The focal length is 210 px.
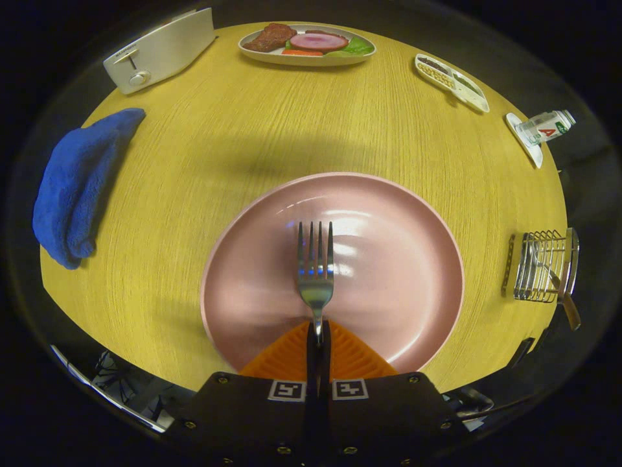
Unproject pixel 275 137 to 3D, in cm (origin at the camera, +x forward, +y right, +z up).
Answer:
(16.9, -3.2, 9.7)

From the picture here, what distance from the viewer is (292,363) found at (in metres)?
0.085

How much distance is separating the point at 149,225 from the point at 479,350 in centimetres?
40.7

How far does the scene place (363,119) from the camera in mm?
184

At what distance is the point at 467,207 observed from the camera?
187mm

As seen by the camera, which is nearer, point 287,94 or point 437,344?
point 437,344

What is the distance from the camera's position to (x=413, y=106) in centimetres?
19.8

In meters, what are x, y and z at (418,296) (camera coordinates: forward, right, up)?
(0.157, 0.091, -0.060)

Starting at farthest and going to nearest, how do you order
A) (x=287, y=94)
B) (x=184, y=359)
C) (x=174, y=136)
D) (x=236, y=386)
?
(x=287, y=94) → (x=174, y=136) → (x=184, y=359) → (x=236, y=386)

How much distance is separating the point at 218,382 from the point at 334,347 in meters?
0.065

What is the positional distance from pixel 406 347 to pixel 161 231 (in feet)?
0.787

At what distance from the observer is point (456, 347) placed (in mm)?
168

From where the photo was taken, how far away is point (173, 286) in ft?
0.459

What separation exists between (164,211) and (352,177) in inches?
6.02

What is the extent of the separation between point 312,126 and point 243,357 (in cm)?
23.1

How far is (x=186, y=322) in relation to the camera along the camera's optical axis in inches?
5.40

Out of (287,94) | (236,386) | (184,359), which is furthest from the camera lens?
(287,94)

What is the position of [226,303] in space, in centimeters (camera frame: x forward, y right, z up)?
(13.3, -6.0, -5.5)

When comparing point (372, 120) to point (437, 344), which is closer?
point (437, 344)

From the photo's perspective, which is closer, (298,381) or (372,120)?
(298,381)

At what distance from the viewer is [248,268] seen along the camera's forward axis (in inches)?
5.55

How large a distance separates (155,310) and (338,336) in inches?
5.98

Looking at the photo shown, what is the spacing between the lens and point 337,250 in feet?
0.505
